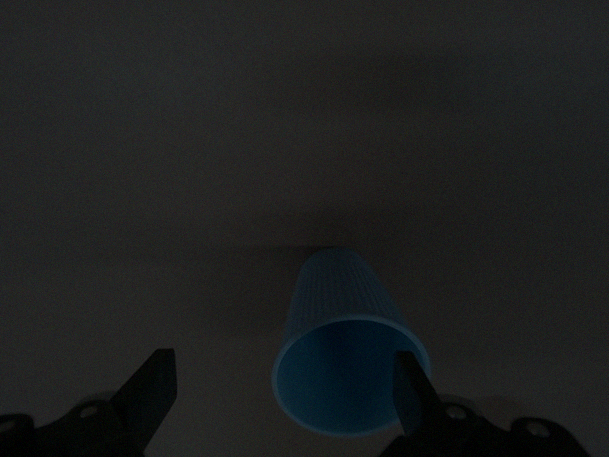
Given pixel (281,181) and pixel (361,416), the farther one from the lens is pixel (281,181).
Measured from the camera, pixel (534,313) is 0.303 metres away.
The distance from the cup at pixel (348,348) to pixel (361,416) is 0.051 metres.
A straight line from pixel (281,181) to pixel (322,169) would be 0.029 metres long.
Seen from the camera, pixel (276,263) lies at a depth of 0.280 metres.
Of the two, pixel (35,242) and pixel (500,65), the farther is pixel (35,242).
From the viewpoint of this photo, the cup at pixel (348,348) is 0.257 metres away.
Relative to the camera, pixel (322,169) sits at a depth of 0.254 metres.
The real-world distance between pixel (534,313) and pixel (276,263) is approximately 0.217 metres.
